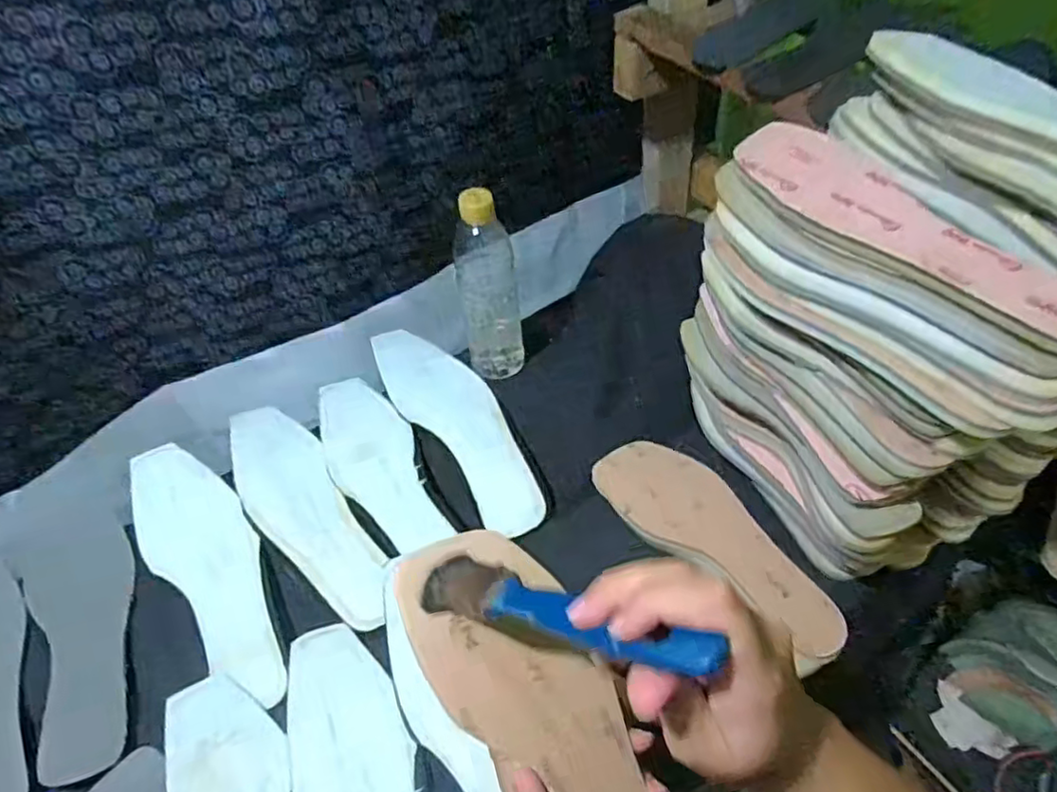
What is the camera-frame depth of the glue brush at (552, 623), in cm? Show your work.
Edge pixels: (426, 578), (729, 663)
True size parallel to the image plane ≈ 12.7 cm
Size in the image = √((729 - 426)² + (663 - 578)²) = 315 px
Focal length ≈ 640 px
Depth = focal length × true size / size in the image = 640 × 12.7 / 315 = 25.8 cm
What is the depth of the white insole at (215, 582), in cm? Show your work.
Edge pixels: (149, 451), (280, 701)
True size parallel to the image plane ≈ 23.9 cm
Size in the image = √((280 - 149)² + (701 - 451)²) = 282 px
Depth = focal length × true size / size in the image = 640 × 23.9 / 282 = 54.2 cm
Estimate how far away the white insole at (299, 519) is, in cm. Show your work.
Edge pixels: (247, 412), (374, 629)
True size parallel to the image plane ≈ 22.8 cm
Size in the image = √((374 - 247)² + (629 - 412)²) = 251 px
Depth = focal length × true size / size in the image = 640 × 22.8 / 251 = 58.1 cm
